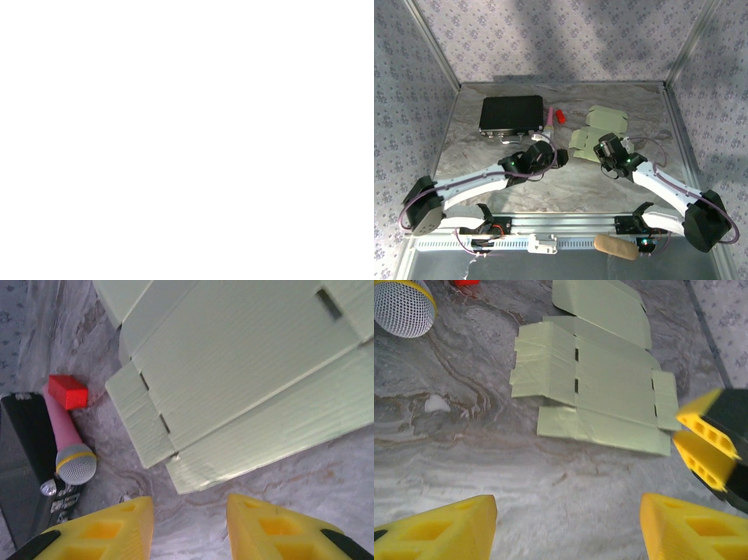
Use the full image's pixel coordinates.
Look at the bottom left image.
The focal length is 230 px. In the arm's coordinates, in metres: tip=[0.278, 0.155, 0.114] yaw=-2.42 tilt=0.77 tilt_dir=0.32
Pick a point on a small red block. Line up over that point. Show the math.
Small red block: at (67, 391)
Spot straight below the gripper: (269, 456)
Gap right in the image ≈ -0.265 m
Gap up in the image ≈ 0.043 m
Image right, in the arm's axes = (cos(yaw), sin(yaw)) = (cos(-2.42), sin(-2.42)) = (-0.751, -0.661)
Image up, in the arm's axes = (-sin(yaw), cos(yaw)) = (0.661, -0.751)
Move = gap right × image right + gap up × image up = -0.265 × (-0.751, -0.661) + 0.043 × (0.661, -0.751) = (0.227, 0.143) m
New position = tip + move = (0.278, 0.155) + (0.227, 0.143) = (0.505, 0.298) m
Distance to move = √(0.227² + 0.143²) = 0.268 m
Lined up to begin with (within 0.02 m)? 0.268 ≥ 0.02, so no
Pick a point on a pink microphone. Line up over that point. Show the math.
Pink microphone: at (70, 449)
Spot straight below the gripper: (269, 456)
Gap right in the image ≈ -0.260 m
Gap up in the image ≈ -0.036 m (as if seen from straight overhead; perspective puts the point's pixel above the landing spot)
Image right, in the arm's axes = (cos(yaw), sin(yaw)) = (cos(-2.42), sin(-2.42)) = (-0.751, -0.661)
Image up, in the arm's axes = (-sin(yaw), cos(yaw)) = (0.661, -0.751)
Move = gap right × image right + gap up × image up = -0.260 × (-0.751, -0.661) + (-0.036) × (0.661, -0.751) = (0.171, 0.199) m
New position = tip + move = (0.278, 0.155) + (0.171, 0.199) = (0.449, 0.354) m
Distance to move = √(0.171² + 0.199²) = 0.262 m
Lined up to begin with (within 0.02 m)? 0.262 ≥ 0.02, so no
